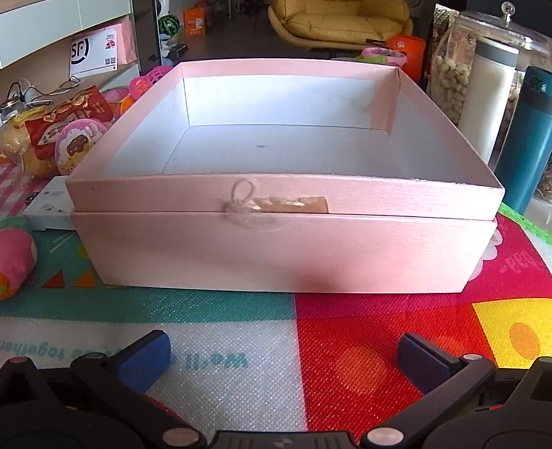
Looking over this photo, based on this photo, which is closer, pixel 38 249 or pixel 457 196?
pixel 457 196

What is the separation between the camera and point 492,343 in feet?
0.473

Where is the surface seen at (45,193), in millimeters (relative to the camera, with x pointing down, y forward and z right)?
(-27, 218, -172)

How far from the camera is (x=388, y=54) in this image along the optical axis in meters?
0.770

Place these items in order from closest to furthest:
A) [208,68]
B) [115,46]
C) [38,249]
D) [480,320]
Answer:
[480,320] < [38,249] < [208,68] < [115,46]

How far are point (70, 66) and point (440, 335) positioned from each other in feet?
7.029

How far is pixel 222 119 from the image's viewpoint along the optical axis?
1.014 feet

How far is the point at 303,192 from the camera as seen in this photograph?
0.135 metres

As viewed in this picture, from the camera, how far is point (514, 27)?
478 millimetres

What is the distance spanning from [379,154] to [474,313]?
159mm

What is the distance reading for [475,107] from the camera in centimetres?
43.2

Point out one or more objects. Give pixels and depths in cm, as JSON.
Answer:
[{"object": "colourful play mat", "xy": [232, 358], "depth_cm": 14.5}, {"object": "open pink box", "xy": [279, 236], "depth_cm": 14.8}, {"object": "pink squishy toy", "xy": [4, 264], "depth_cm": 14.7}, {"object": "teal bottle", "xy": [535, 133], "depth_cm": 31.4}, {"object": "white flask", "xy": [488, 91], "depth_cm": 40.4}]

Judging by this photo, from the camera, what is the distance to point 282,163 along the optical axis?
0.868ft

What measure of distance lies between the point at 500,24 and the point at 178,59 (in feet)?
8.784

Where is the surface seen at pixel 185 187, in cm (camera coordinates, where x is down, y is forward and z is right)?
(-1.5, 13.6, -3.6)

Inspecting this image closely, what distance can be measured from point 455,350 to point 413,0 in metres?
4.256

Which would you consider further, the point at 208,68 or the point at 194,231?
the point at 208,68

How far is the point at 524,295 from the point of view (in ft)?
0.556
